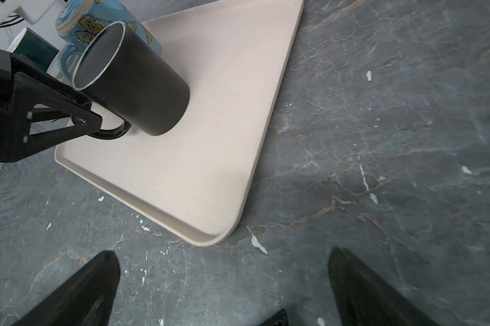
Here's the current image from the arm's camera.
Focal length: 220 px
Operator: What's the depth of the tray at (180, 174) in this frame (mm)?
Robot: 230
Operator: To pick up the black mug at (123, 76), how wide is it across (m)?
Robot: 0.074
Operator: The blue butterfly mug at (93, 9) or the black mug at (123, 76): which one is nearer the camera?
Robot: black mug
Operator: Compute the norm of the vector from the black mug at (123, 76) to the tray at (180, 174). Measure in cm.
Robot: 10.6
